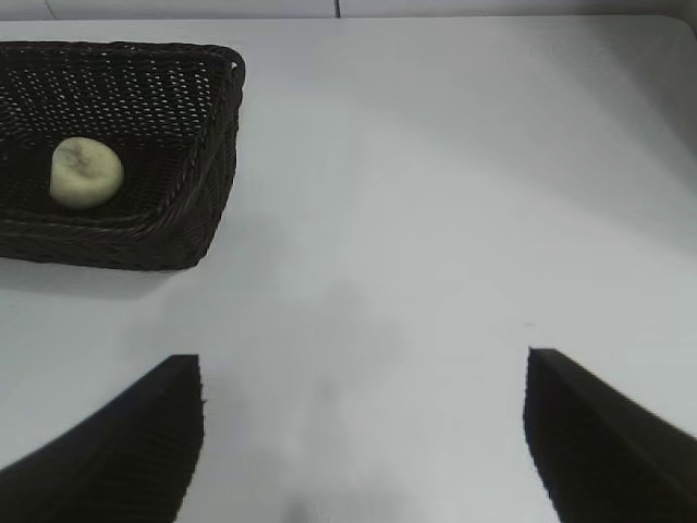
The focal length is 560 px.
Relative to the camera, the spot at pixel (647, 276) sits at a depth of 407 mm.
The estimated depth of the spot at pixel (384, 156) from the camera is 515 mm.
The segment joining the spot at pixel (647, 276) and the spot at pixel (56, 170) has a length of 459 mm.
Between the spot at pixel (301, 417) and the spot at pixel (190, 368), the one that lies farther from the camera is the spot at pixel (301, 417).
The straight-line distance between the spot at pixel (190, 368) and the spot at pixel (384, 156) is 423 mm.
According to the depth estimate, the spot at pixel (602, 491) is 89 mm from the camera.
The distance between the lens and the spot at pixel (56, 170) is 450 mm.
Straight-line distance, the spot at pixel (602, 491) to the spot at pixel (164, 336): 354 mm.
